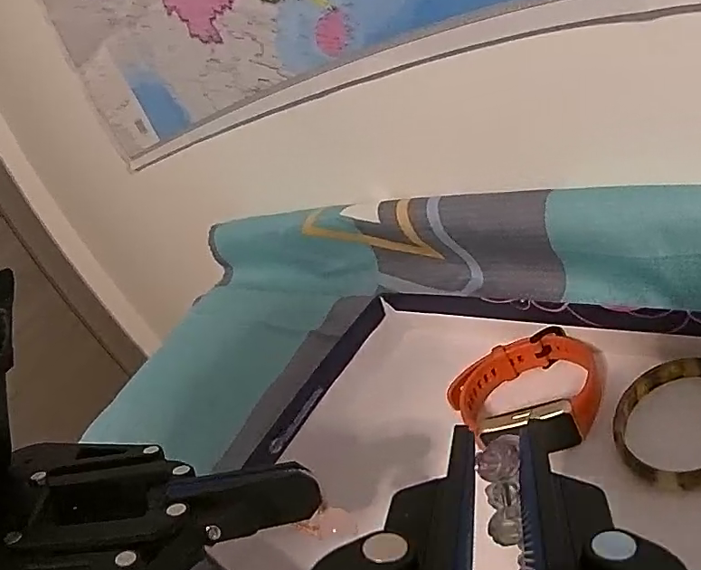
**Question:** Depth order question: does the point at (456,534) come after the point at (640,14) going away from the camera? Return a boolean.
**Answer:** false

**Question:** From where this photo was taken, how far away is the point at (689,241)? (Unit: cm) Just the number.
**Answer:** 23.9

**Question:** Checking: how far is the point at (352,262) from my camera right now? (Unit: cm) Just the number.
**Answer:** 46.7

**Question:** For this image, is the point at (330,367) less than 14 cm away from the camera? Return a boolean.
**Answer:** false

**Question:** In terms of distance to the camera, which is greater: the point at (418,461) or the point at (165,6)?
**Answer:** point at (165,6)

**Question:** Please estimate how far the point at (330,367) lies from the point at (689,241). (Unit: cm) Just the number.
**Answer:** 21.0

